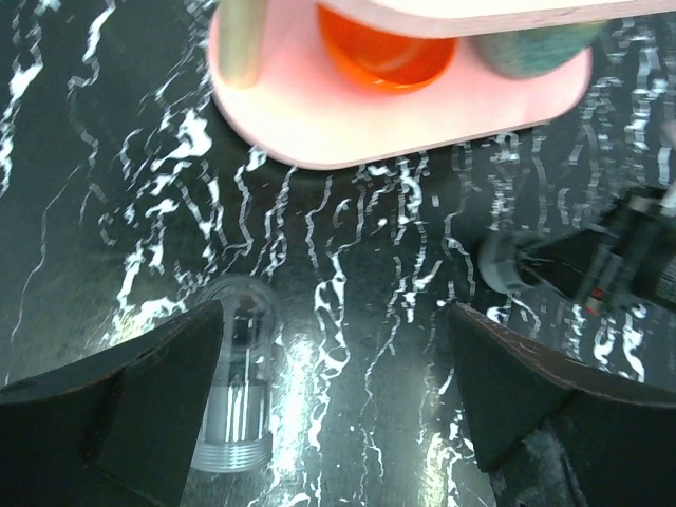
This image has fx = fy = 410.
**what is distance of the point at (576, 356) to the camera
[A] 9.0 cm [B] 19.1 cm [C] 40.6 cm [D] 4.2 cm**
C

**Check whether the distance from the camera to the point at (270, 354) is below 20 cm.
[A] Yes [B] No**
B

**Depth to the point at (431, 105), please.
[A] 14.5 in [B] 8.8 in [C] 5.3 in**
A

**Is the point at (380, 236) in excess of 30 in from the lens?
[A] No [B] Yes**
A

